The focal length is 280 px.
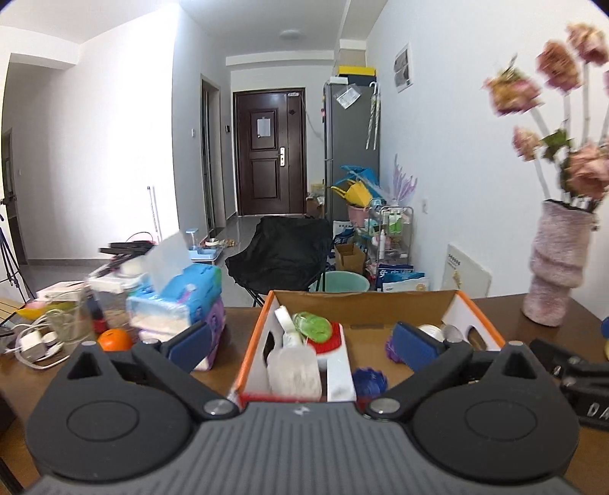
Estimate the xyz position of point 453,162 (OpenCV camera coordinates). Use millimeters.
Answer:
(798, -486, 1312)

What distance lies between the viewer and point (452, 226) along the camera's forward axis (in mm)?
1370

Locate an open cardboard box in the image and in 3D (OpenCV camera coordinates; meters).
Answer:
[364, 301], at (0.101, 0.078, 0.461)

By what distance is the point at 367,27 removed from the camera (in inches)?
96.14

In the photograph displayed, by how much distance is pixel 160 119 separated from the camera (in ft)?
7.17

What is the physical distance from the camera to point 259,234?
5.629 ft

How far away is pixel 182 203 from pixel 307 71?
298.4cm

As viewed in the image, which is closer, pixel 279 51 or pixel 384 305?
pixel 384 305

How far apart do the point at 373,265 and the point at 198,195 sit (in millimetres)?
2169

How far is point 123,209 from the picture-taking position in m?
2.45

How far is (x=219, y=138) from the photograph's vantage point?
3.70 m

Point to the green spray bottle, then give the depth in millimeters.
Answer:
(310, 326), 369 millimeters

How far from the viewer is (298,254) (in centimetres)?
167.6

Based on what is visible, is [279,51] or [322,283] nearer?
[322,283]

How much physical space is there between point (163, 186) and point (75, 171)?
1.24m

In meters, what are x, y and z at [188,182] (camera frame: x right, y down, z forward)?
(-1.217, -0.760, 2.779)

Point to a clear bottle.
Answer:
(293, 371)

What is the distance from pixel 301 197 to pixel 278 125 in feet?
4.11

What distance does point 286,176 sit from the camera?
14.882 feet

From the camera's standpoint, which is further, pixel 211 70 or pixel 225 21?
pixel 211 70
